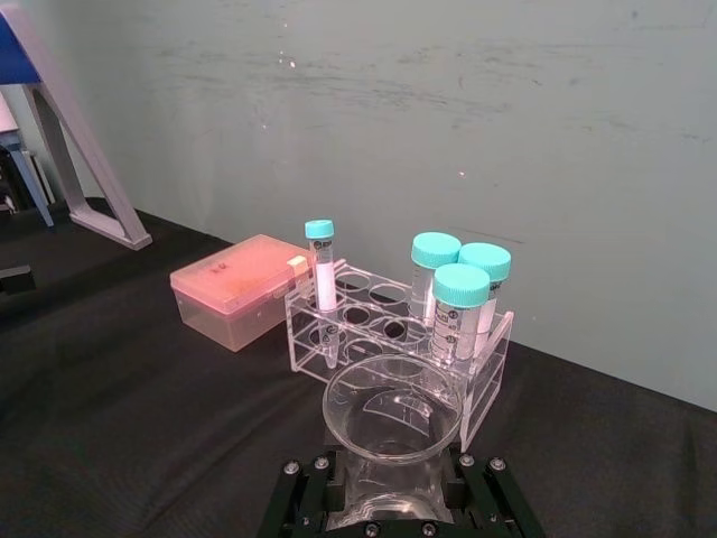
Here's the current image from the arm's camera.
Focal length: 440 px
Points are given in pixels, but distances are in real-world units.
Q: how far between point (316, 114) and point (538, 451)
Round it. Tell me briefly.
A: 64 centimetres
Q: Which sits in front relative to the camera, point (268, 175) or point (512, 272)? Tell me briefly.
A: Looks like point (512, 272).
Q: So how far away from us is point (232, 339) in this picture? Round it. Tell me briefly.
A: It's about 39 centimetres away.
